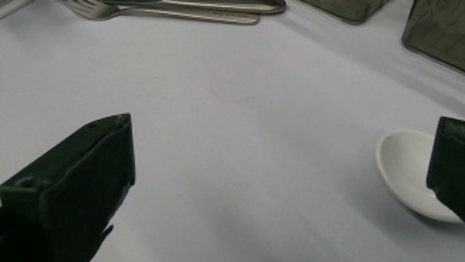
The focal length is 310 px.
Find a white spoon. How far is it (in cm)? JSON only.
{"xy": [404, 147], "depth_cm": 14.8}
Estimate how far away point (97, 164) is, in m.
0.064
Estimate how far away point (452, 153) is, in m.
0.074
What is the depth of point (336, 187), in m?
0.151
